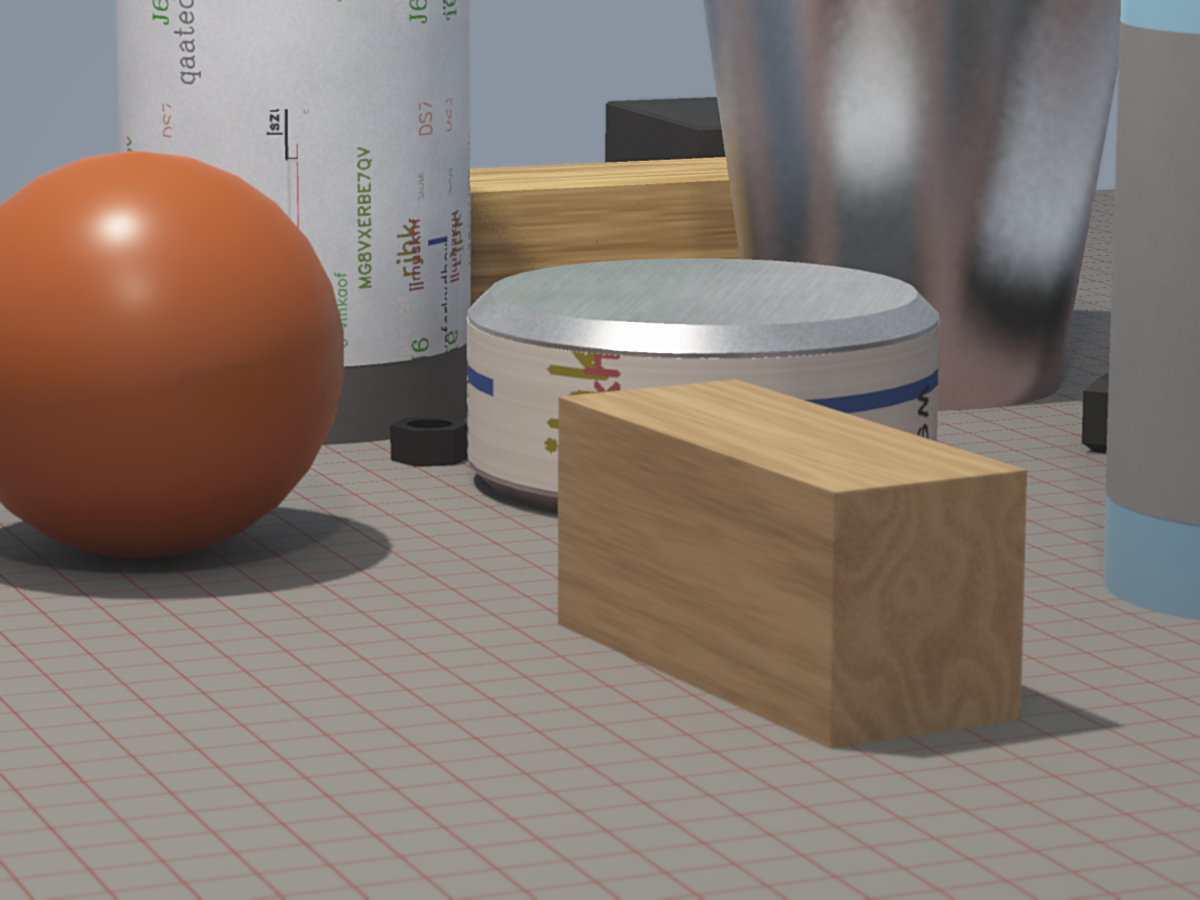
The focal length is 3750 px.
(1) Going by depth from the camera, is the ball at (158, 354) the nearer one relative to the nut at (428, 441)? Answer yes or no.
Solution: yes
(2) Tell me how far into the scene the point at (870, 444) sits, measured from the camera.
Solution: about 53.4 cm
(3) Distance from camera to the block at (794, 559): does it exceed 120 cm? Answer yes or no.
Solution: no
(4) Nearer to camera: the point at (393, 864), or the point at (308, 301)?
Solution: the point at (393, 864)
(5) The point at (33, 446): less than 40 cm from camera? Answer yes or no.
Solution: no
